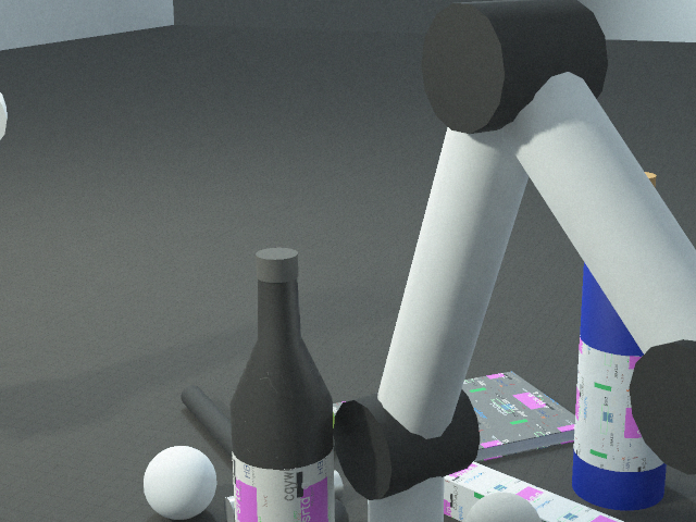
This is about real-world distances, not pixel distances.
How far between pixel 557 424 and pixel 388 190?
1.157 meters

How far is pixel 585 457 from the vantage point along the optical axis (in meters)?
1.025

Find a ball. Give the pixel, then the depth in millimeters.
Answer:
[179, 483], 981 millimeters

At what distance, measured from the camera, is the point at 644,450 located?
3.282 ft

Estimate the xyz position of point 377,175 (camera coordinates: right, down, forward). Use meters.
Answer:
(0.066, -0.188, 2.403)

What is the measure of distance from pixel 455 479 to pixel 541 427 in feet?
0.614

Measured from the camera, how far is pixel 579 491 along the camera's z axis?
41.04 inches

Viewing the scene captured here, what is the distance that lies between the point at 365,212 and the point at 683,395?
149.3cm

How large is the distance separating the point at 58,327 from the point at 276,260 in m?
0.823

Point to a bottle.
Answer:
[282,411]

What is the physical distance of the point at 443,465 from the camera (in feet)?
2.709

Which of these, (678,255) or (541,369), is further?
(541,369)

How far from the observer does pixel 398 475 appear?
80.0 centimetres

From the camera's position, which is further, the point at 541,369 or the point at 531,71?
the point at 541,369

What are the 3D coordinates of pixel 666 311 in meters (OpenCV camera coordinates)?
(0.183, 0.029, 0.625)

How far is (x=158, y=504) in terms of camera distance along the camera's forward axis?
98.8cm

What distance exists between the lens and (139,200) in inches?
86.74

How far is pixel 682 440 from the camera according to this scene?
62.5 cm

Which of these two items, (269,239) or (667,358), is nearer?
(667,358)
